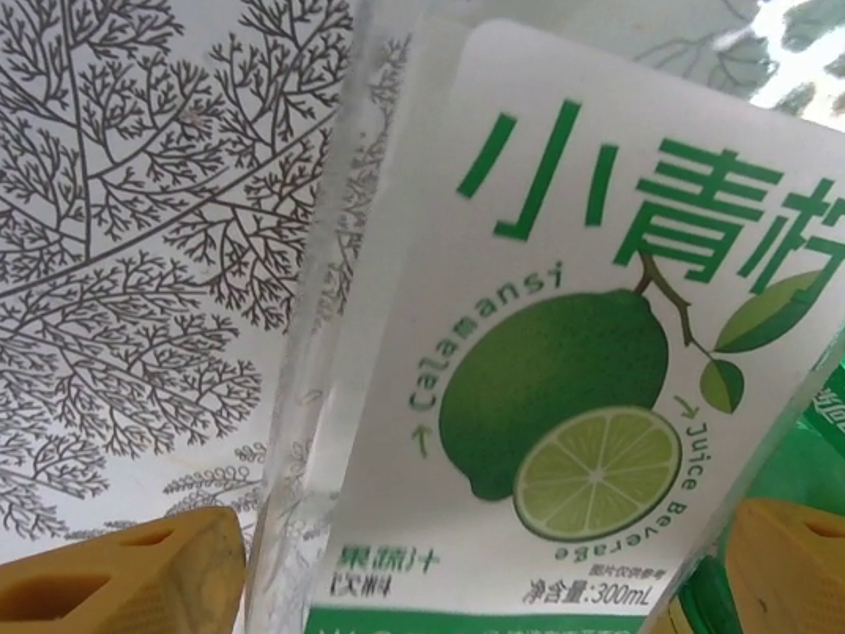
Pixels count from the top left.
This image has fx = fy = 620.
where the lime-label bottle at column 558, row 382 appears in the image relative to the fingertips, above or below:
Above.
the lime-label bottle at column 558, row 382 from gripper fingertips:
37 millimeters.
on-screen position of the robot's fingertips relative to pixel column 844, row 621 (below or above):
Above.
